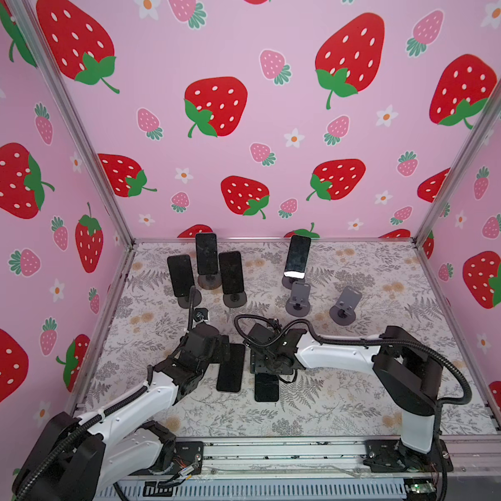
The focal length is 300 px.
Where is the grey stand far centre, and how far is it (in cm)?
(287, 280), 110.6 cm
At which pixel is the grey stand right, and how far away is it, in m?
(350, 297), 0.951 m
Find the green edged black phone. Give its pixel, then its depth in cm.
(296, 264), 103.4 cm
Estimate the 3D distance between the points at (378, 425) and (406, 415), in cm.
28.1
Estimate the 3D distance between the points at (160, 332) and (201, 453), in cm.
38.0
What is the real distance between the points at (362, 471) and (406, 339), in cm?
43.0
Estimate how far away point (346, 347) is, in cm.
55.5
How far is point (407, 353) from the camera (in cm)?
53.2
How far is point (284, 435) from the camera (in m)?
0.79
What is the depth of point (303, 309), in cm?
102.7
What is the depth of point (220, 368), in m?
0.90
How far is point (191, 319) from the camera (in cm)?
66.8
